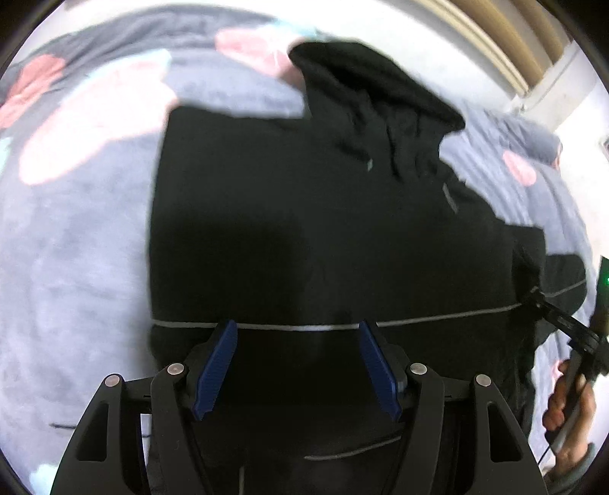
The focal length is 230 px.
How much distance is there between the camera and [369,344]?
0.098 m

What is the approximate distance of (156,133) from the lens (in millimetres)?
167

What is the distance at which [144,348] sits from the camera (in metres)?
0.119

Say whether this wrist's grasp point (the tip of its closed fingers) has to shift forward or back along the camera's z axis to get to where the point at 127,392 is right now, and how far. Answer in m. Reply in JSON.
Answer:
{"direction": "back", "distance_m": 0.072}

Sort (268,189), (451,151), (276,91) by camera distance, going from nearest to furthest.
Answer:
(268,189) < (276,91) < (451,151)

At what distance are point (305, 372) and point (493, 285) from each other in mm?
251

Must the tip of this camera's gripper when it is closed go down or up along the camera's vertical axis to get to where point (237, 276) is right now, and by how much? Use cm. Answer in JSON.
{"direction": "up", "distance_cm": 2.5}

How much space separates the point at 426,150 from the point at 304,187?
19.5 cm

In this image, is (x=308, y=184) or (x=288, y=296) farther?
(x=308, y=184)

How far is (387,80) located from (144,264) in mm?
357

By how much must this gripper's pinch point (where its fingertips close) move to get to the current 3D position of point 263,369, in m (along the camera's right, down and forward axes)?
(-0.022, 0.029, -0.006)

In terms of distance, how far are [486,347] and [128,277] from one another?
33.0cm

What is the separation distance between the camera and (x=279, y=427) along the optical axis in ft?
0.376

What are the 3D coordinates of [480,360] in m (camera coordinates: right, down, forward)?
(0.183, 0.104, 0.171)

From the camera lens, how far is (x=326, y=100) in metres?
0.216

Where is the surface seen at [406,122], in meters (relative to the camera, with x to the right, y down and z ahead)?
(0.150, -0.196, 0.269)

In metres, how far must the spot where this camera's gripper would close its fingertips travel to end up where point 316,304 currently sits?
0.019

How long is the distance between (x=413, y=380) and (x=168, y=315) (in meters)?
0.128

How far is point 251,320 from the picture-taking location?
0.130m

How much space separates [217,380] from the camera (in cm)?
8.1

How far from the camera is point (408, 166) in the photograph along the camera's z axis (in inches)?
8.81

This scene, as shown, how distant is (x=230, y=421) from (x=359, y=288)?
12.2cm

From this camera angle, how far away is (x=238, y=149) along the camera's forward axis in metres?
0.157

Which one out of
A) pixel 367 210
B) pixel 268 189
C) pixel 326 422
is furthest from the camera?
pixel 367 210

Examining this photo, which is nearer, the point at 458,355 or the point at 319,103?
the point at 458,355

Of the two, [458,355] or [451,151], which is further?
[451,151]

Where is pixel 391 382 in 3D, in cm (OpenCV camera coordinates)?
(3.1, 4.3, 6.9)
